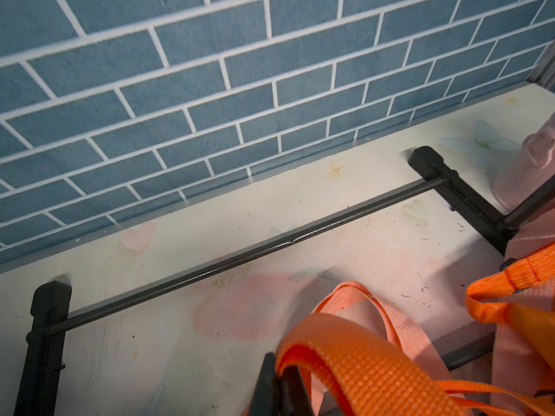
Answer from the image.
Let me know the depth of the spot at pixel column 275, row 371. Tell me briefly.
The range from the camera to the spot at pixel column 275, row 371 is 3.0 inches.
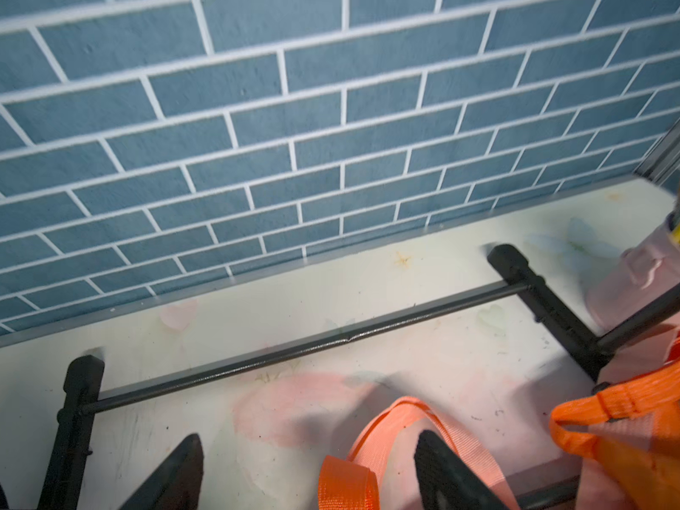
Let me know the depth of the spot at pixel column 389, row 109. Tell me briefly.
The range from the camera to the spot at pixel column 389, row 109 is 13.4 inches.
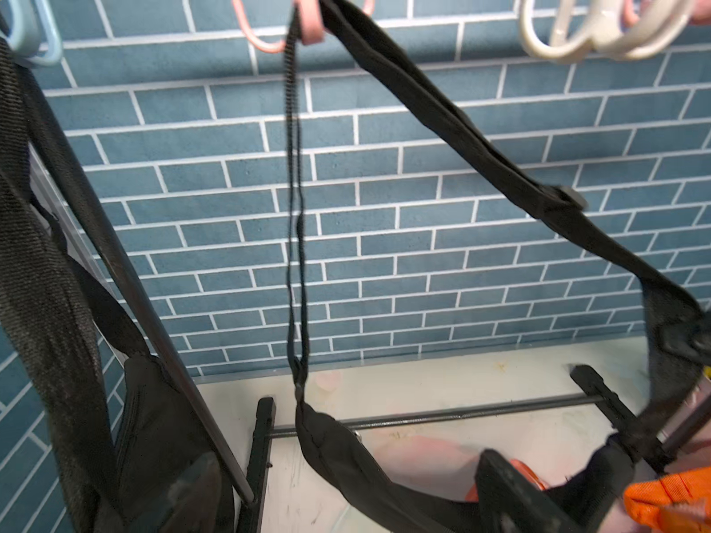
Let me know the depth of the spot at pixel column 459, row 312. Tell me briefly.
The range from the camera to the spot at pixel column 459, row 312 is 23.2 inches.
